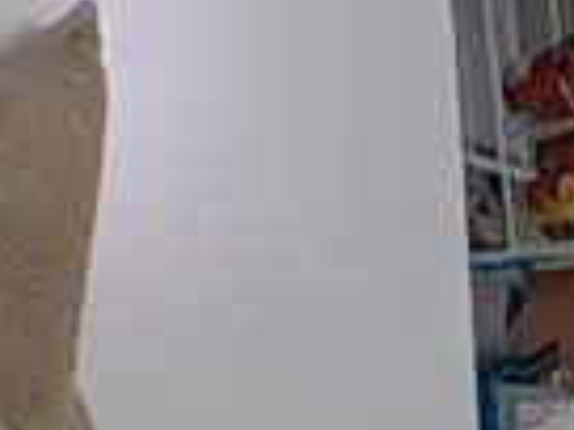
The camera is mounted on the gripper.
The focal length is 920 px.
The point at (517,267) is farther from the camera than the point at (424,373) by 1.100 metres.
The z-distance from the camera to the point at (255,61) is 0.485 metres.
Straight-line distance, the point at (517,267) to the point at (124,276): 1.339 metres.
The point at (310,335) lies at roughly 0.487 metres from the camera.
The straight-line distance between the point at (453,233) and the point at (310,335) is 0.156 metres.
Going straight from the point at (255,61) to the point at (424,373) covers 0.208 metres.
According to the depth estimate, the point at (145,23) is 0.429 metres from the camera.
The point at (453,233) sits 0.606 metres from the camera.
